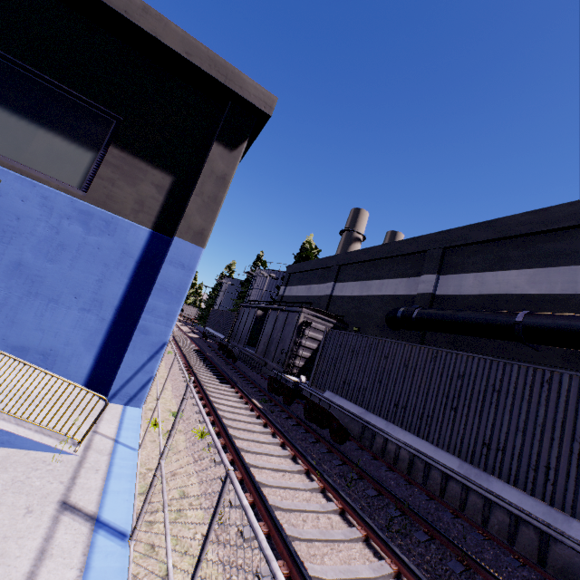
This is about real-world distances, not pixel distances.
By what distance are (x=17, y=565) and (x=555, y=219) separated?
15.8 metres

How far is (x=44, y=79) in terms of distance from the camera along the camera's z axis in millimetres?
7965

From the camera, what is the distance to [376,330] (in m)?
17.0

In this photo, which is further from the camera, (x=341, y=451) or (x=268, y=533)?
(x=341, y=451)

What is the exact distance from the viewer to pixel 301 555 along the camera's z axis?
4508 millimetres

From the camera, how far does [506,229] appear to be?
12.2 metres

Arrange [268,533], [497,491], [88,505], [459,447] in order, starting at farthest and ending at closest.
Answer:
[459,447] → [497,491] → [268,533] → [88,505]

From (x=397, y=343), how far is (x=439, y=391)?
200cm

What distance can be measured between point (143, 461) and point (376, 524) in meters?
5.07

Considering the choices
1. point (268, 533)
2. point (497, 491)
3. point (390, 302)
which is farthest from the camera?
point (390, 302)

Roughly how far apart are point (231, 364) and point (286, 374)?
30.0 ft

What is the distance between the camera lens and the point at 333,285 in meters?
22.6

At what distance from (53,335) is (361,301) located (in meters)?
15.9

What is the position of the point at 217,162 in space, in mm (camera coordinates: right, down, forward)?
(-2368, -4133, 9414)

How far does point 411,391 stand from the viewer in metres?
8.20

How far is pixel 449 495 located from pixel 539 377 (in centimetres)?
318

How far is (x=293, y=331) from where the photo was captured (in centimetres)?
1470

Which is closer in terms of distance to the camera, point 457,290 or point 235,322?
point 457,290

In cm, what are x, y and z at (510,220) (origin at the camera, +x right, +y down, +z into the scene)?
(927, -291, 1219)

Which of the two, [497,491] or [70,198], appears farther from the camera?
[70,198]

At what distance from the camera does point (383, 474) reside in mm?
9297

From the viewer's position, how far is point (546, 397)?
18.5 ft

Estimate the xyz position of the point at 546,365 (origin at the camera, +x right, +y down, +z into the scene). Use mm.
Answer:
(8527, 2512, 9625)
